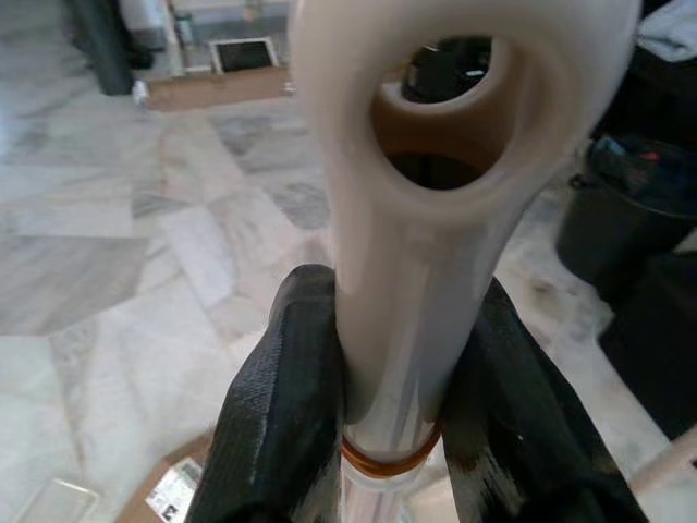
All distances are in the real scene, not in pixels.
Calculate the distance from point column 176, row 314 to point column 38, row 279. No need to be exact.
=> roughly 35 centimetres
Depth estimate for point column 38, row 279, please. No need to be exact.
=> Around 100 centimetres.
What is the distance between the camera and point column 61, row 433? No need to be exact.
=> Maybe 78 centimetres.
